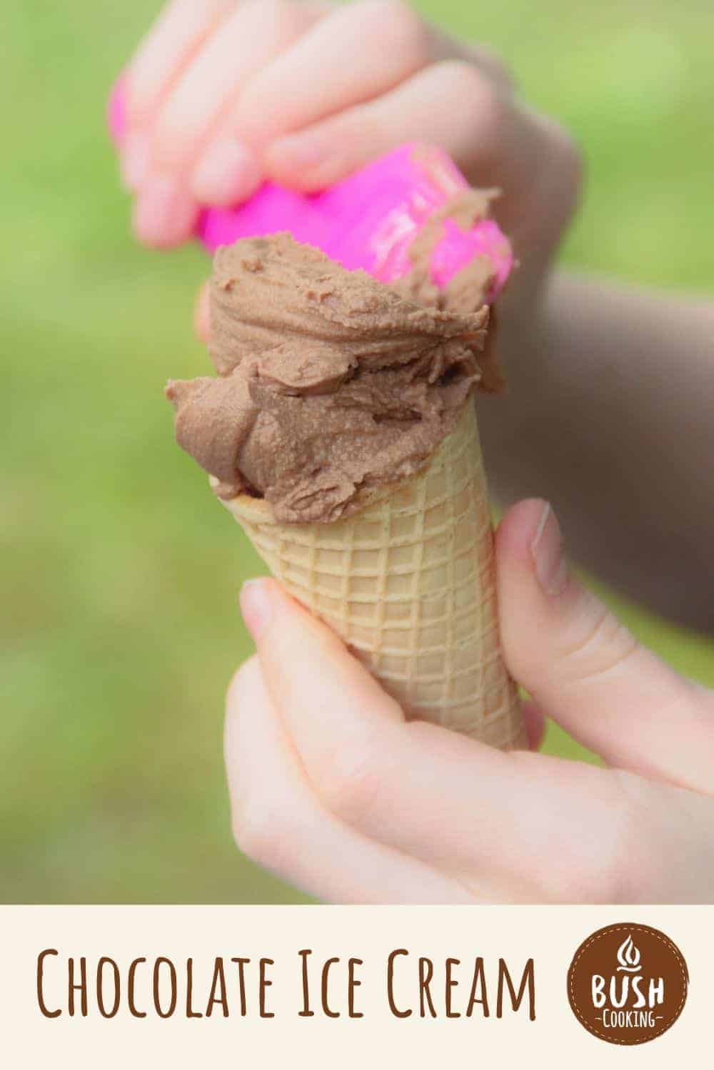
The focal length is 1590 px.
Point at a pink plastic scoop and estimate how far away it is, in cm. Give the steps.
Position in the image: (362, 216)
Opposite edges: (115, 139), (506, 239)
Size in the image = √((506 − 115)² + (239 − 139)²) = 404 px
Physical size ≈ 8.9 cm
Depth = focal length × physical size ÷ size in the image = 1590 × 8.9 ÷ 404 = 35.0 cm
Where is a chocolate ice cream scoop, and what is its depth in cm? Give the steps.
Position in the image: (321, 379)
Opposite edges: (167, 391), (495, 363)
Size in the image = √((495 − 167)² + (391 − 363)²) = 329 px
Physical size ≈ 6.5 cm
Depth = focal length × physical size ÷ size in the image = 1590 × 6.5 ÷ 329 = 31.4 cm
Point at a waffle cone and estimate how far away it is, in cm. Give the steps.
Position in the image: (410, 588)
Opposite edges: (362, 507), (510, 748)
Size in the image = √((510 − 362)² + (748 − 507)²) = 283 px
Physical size ≈ 6.0 cm
Depth = focal length × physical size ÷ size in the image = 1590 × 6.0 ÷ 283 = 33.7 cm
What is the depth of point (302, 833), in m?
0.35
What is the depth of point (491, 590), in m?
0.35
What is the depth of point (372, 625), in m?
0.34
